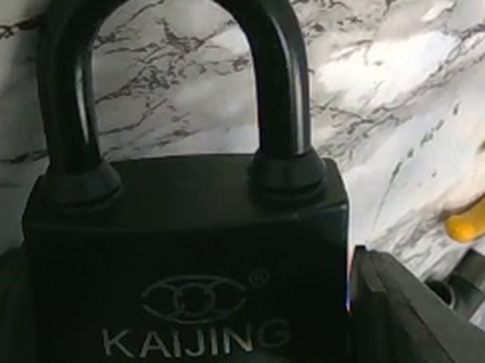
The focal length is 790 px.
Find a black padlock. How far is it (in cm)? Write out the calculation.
Position in the image: (192, 274)
Edge pixels: (30, 197), (343, 190)
Span in pixels = sqrt((343 - 30)^2 + (197 - 190)^2) = 313 px
Physical span: about 5.1 cm
Distance from the camera = focal length * physical span / span in pixels = 790 * 5.1 / 313 = 12.9 cm
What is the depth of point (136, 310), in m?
0.12
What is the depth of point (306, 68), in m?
0.12
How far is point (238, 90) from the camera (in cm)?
17.1
